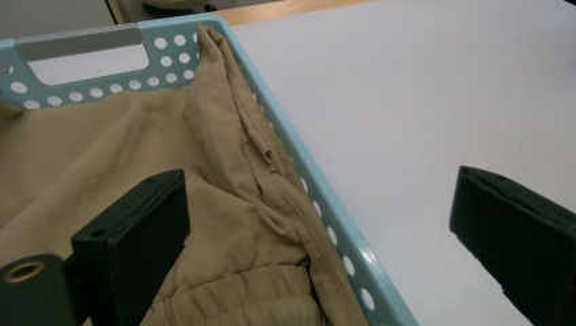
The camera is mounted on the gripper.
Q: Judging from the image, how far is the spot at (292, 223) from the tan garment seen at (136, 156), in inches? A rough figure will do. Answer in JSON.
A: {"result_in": 5}
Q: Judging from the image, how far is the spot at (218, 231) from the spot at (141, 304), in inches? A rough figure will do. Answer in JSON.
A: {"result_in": 3}
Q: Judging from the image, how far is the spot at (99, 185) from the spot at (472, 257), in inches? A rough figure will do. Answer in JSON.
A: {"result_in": 10}
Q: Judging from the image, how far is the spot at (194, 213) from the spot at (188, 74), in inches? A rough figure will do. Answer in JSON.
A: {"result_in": 7}
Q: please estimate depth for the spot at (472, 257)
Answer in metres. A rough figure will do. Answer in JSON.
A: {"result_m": 0.20}
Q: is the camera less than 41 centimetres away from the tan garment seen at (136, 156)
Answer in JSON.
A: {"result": true}
